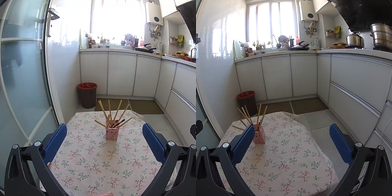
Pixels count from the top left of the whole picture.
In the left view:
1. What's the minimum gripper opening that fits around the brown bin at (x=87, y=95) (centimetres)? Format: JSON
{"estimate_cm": 24.7}
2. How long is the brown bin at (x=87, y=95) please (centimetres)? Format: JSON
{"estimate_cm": 37.6}
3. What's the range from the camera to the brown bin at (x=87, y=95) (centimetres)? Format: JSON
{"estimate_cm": 115.4}
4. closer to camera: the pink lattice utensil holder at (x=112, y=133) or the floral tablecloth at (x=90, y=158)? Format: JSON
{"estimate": "floral tablecloth"}
